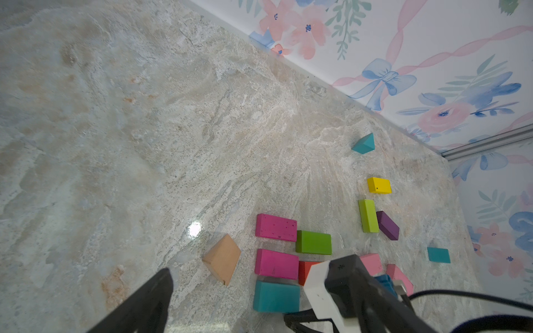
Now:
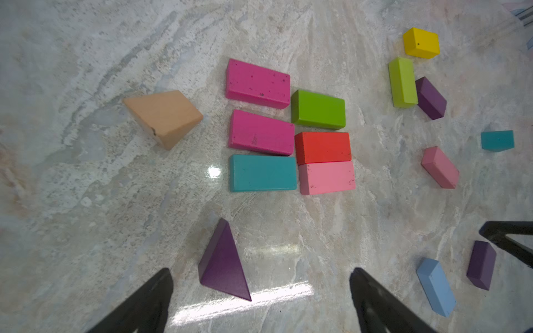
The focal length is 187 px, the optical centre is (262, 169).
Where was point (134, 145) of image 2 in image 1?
[197, 276]
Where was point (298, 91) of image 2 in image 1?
[301, 231]
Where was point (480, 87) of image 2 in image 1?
[423, 211]
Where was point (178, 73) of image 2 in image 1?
[228, 221]
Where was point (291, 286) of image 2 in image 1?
out of view
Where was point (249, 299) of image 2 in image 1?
out of view
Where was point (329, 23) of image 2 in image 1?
[320, 176]
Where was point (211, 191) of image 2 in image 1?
[241, 309]
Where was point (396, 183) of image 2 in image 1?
hidden
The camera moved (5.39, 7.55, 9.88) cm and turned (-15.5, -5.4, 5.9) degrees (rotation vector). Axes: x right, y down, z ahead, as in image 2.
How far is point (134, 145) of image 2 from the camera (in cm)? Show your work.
Match in image 1: (197, 276)
Lens distortion: small, but non-square pixels can throw off triangulation
Depth by eye ~ 14.3 cm
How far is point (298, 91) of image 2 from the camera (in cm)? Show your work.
Match in image 1: (301, 231)
Lens distortion: small, but non-square pixels can throw off triangulation
Depth by eye ~ 18.5 cm
